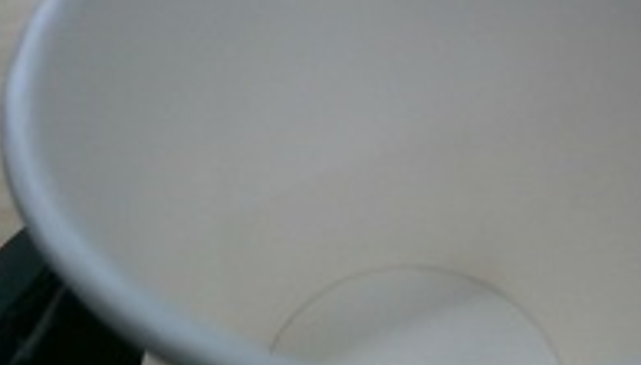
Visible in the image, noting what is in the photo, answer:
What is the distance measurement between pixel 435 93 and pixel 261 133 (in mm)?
32

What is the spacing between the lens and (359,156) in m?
0.133

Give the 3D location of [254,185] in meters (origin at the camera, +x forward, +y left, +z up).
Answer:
(0.124, 0.011, -0.001)

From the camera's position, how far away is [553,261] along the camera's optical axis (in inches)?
5.25

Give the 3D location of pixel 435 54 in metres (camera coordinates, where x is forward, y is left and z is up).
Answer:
(0.121, -0.020, 0.022)

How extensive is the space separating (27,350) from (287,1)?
63 millimetres

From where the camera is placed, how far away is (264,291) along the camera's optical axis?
5.44 inches

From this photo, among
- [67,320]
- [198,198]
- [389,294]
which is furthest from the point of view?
[389,294]

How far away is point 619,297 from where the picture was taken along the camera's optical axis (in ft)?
0.346

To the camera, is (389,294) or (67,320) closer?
(67,320)

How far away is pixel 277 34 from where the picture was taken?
112 mm

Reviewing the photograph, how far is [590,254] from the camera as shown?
12.2 cm

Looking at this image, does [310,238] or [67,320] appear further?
[310,238]

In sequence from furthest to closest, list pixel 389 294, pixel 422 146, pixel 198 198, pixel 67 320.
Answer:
pixel 389 294 → pixel 422 146 → pixel 198 198 → pixel 67 320

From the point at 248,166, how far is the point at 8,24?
156 mm

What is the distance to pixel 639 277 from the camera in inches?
3.83

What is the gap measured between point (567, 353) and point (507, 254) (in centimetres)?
2.2

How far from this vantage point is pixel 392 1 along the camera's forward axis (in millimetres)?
115

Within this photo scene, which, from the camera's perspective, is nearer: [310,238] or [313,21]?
[313,21]

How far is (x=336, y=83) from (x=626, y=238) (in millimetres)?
54

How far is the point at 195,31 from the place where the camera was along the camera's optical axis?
0.102 meters

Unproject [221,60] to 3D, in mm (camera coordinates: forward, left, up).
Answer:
(108, 15, 18)

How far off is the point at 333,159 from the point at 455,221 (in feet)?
0.099
